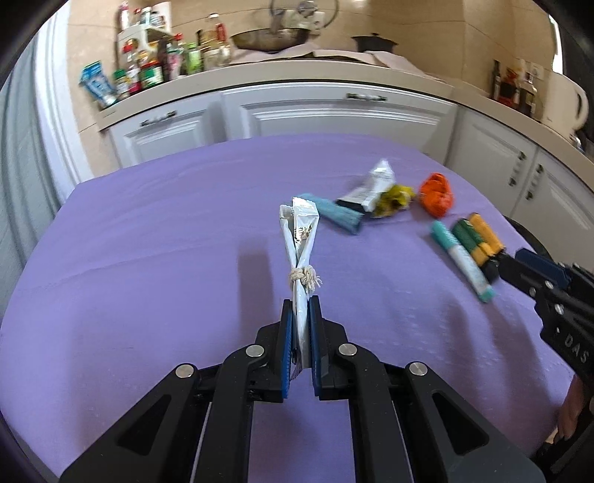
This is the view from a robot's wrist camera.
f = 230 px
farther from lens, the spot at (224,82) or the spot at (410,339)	the spot at (224,82)
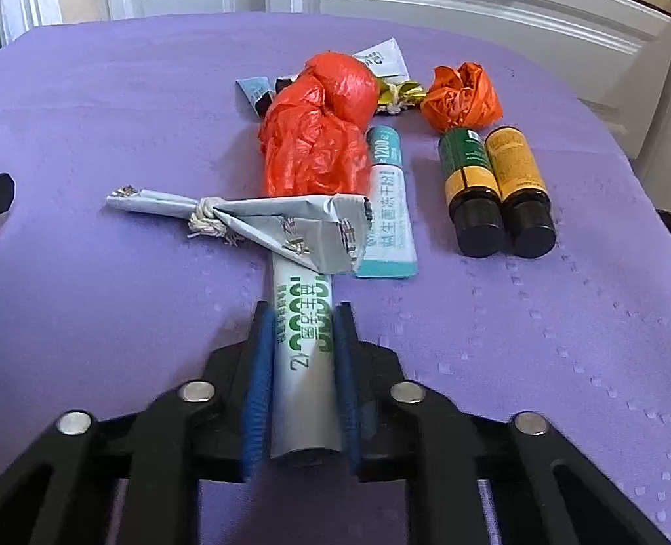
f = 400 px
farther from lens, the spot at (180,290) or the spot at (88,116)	the spot at (88,116)
